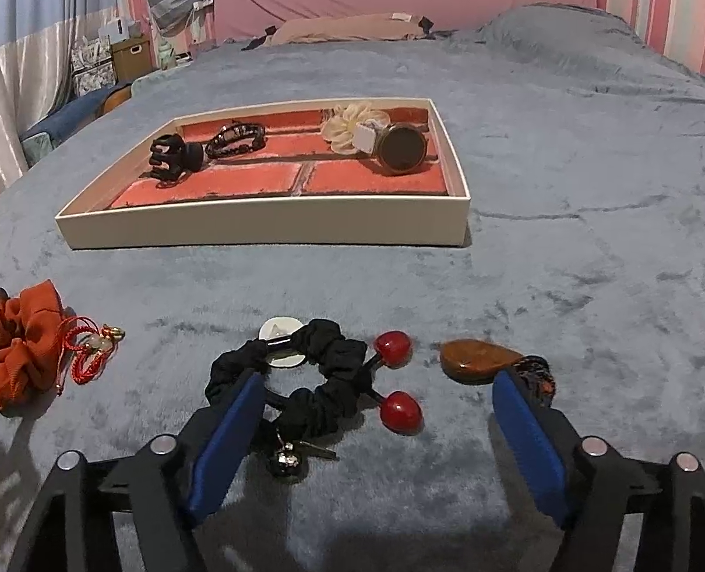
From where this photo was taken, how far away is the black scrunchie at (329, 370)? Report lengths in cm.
Maybe 13.7 cm.
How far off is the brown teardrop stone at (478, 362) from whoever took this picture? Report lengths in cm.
I'd estimate 15.0 cm.
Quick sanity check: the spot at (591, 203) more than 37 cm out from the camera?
No
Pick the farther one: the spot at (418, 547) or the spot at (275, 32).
The spot at (275, 32) is the more distant one.
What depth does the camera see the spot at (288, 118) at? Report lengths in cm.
39.5 cm, roughly.
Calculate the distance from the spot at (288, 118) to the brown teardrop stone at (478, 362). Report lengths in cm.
I get 36.4 cm.
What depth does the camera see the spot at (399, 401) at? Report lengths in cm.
Around 13.3 cm.
